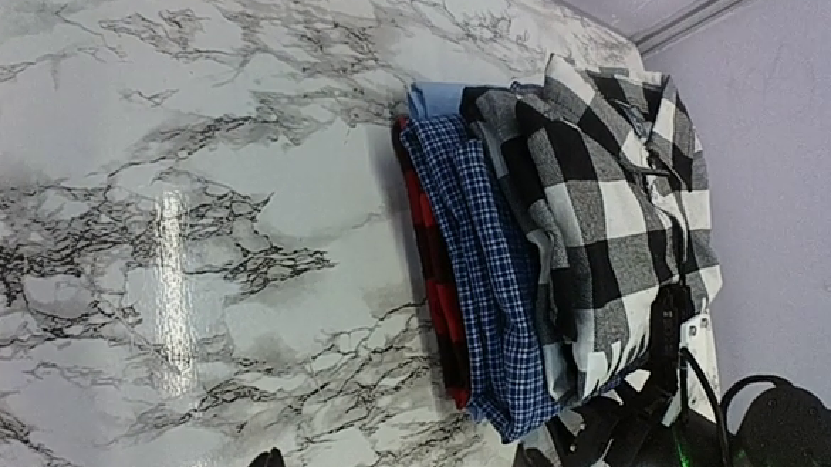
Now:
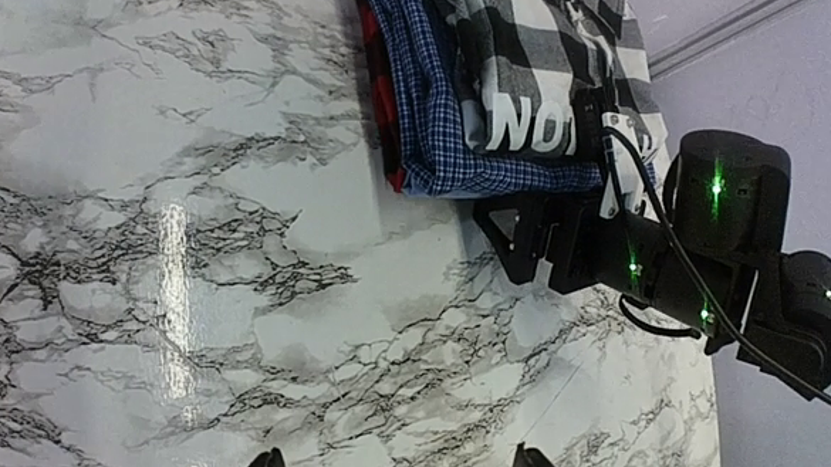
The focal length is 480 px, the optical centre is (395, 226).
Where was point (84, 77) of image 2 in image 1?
[47, 64]
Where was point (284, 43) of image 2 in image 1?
[255, 20]
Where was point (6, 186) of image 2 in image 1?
out of view
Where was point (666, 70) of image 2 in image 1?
[662, 43]
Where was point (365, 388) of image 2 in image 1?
[345, 378]
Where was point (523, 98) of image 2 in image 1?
moved
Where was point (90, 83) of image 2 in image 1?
[52, 70]
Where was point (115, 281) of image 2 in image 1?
[80, 273]
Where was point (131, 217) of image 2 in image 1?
[95, 206]
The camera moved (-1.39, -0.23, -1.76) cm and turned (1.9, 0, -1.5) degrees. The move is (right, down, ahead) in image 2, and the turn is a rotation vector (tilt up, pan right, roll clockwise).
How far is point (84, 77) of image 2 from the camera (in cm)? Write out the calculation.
In image 1: (47, 64)
Lens distortion: too large to triangulate
Estimated depth ≈ 24.7 cm
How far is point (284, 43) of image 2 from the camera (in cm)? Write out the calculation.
In image 1: (255, 20)
Lens distortion: too large to triangulate
Estimated depth ≈ 33.4 cm
